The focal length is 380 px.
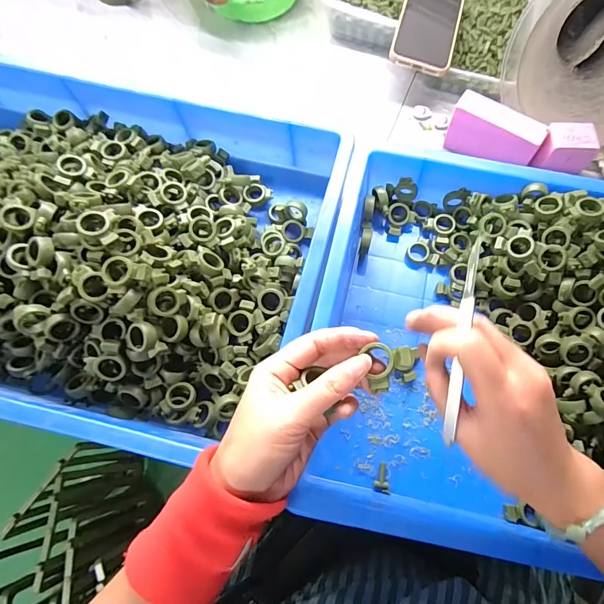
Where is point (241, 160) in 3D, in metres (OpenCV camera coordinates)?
(-0.074, -0.184, 0.504)

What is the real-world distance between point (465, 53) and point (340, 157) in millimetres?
302

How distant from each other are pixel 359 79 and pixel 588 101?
0.32 metres

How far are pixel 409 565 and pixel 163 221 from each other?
17.64 inches

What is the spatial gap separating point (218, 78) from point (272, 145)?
6.74 inches

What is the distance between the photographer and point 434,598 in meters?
0.30

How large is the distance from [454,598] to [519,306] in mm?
287

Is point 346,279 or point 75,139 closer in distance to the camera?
point 346,279

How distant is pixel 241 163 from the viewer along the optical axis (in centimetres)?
50.5

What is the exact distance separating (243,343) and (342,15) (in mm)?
481

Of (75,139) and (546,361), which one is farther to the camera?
(75,139)

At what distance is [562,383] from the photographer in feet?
1.11

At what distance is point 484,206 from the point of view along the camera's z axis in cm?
39.8

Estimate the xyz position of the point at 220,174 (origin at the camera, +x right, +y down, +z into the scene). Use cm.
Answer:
(-9.4, -15.4, 47.2)

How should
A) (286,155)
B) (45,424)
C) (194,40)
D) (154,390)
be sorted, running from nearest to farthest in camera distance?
(45,424) → (154,390) → (286,155) → (194,40)

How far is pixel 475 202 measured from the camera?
0.39m

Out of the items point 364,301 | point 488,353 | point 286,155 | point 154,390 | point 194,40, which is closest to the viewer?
point 488,353

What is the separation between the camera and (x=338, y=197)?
0.39 metres

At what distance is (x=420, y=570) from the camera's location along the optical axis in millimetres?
385

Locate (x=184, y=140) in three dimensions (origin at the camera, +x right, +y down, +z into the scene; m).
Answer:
(-0.144, -0.205, 0.501)

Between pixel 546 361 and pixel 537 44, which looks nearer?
pixel 546 361

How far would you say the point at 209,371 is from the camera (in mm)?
388

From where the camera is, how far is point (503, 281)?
38.0cm
